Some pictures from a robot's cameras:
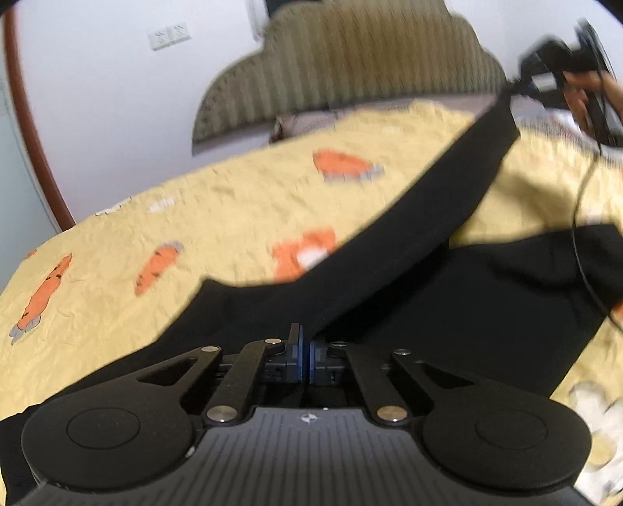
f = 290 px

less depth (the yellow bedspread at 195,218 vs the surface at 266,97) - The yellow bedspread at 195,218.
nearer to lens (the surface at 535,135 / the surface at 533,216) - The surface at 533,216.
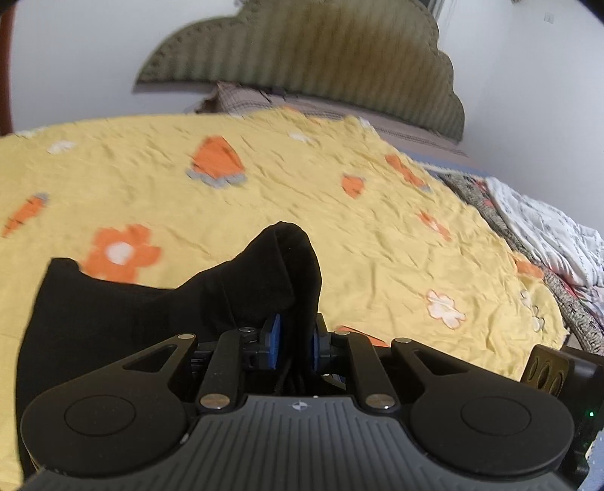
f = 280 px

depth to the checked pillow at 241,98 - 89.9 centimeters.
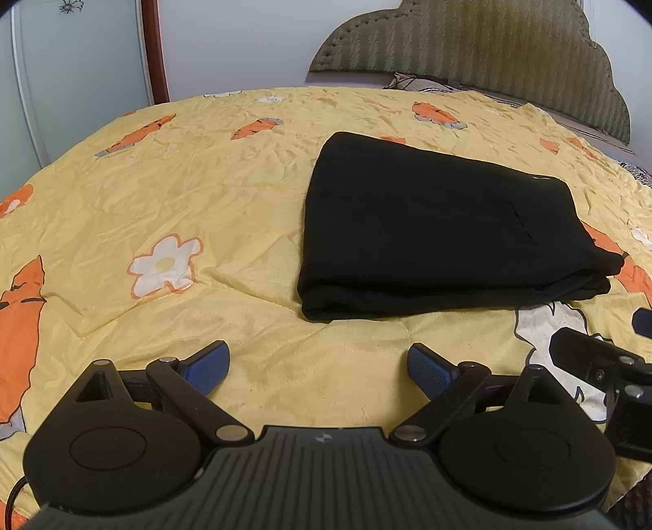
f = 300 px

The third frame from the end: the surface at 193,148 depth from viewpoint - 113.9 centimeters.
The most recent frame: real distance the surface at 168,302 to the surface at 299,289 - 8.1 centimeters.
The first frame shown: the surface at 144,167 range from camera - 110.3 centimeters.
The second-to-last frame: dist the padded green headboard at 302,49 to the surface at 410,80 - 67.7 centimeters.
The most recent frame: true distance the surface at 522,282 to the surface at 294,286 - 14.2 centimeters.
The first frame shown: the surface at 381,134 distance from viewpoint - 60.4 centimeters.
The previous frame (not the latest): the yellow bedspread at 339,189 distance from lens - 49.0 centimeters.
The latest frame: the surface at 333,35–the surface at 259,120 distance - 96.2 centimeters.
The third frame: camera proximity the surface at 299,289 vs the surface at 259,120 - The surface at 299,289.
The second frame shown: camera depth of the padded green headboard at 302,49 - 102.2 centimeters.
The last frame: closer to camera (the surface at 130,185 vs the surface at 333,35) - The surface at 130,185.
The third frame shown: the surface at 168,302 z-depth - 16.6 centimeters.
